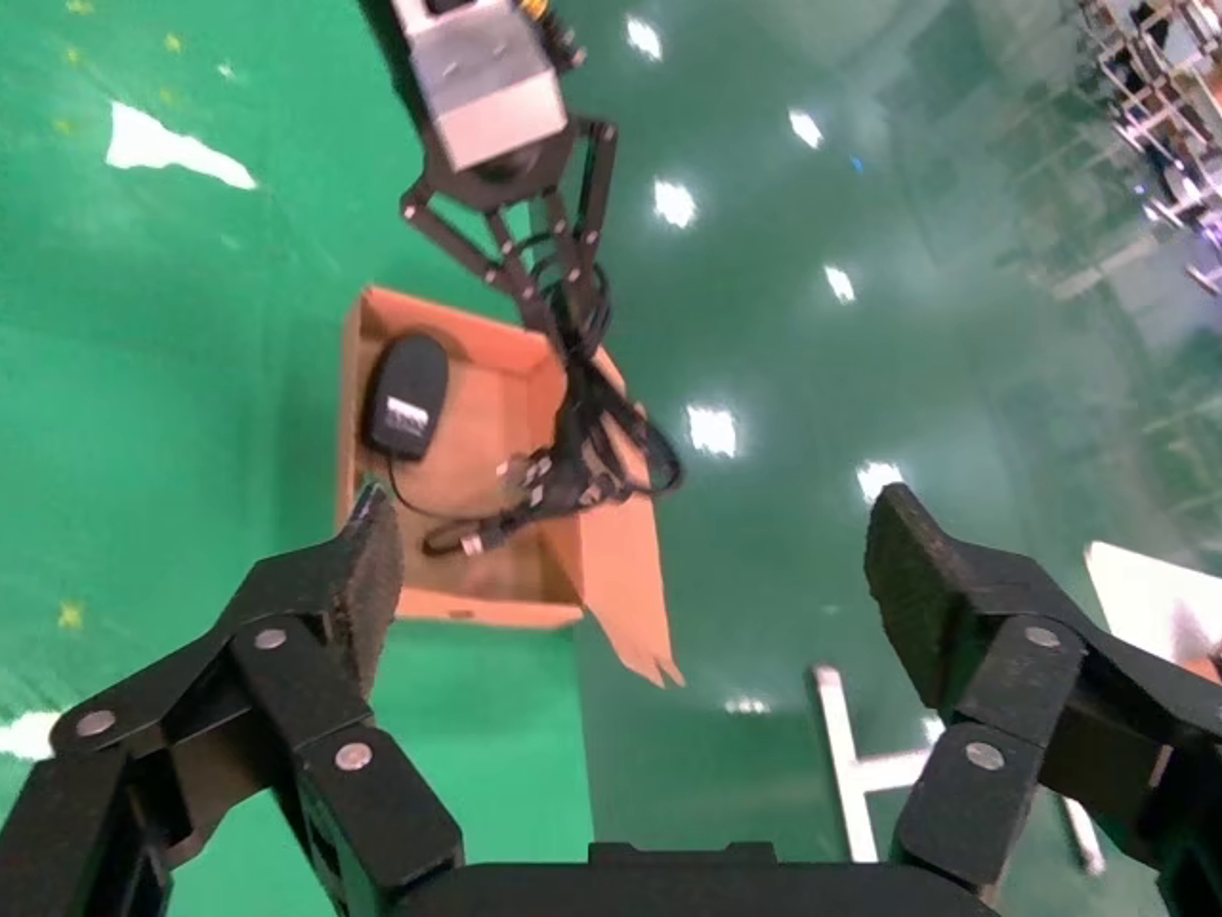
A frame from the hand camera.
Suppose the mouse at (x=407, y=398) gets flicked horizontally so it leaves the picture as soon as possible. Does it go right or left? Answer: Left.
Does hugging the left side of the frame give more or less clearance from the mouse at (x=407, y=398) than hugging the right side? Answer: Less.
